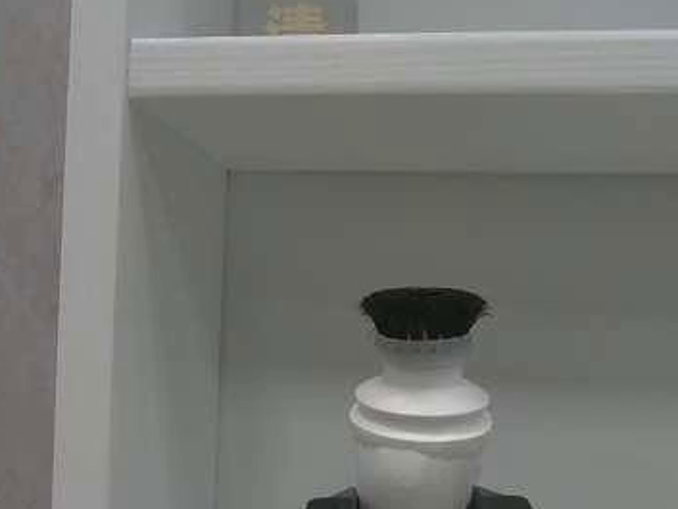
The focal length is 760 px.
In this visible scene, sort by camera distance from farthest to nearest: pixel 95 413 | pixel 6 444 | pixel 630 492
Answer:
pixel 6 444, pixel 630 492, pixel 95 413

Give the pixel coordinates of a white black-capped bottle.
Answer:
(417, 448)

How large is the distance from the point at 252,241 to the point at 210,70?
3.77 inches

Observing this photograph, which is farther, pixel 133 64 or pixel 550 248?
pixel 550 248

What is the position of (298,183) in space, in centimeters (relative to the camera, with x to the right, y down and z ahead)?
(-1.5, -2.7, 29.9)

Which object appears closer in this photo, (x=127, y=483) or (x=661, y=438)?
(x=127, y=483)

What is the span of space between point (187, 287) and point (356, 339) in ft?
0.22

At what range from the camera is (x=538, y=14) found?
283 millimetres

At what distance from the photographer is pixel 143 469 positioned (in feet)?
0.75

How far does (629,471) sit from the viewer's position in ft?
0.88

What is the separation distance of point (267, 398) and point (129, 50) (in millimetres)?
136

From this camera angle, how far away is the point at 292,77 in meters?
0.21

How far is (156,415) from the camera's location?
9.37 inches

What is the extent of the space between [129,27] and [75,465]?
12.2 cm

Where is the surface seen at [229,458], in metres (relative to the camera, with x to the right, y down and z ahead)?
(-0.042, 0.079, 0.289)

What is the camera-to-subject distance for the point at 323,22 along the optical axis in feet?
0.83

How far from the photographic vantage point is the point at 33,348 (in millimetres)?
315

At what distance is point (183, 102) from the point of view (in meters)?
0.22
